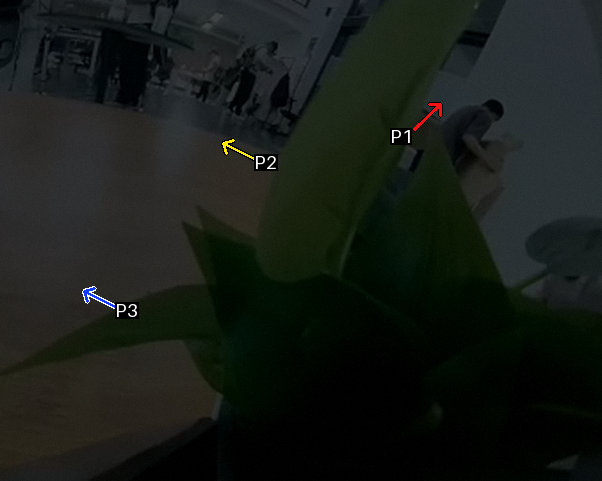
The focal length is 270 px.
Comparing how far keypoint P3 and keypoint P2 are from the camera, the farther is keypoint P2.
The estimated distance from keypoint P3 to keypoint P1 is 4.071 m.
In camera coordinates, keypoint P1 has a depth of 3.281 m.
